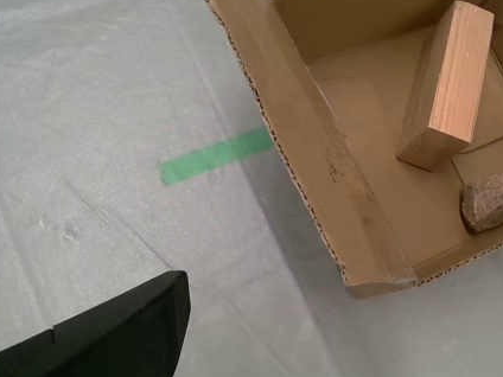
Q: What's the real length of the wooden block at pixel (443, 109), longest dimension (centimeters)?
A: 14 cm.
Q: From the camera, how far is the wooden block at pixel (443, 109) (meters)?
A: 0.35 m.
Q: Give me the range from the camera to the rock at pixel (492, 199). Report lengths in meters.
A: 0.38 m.
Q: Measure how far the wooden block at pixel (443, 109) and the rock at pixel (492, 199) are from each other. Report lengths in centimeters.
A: 9 cm.
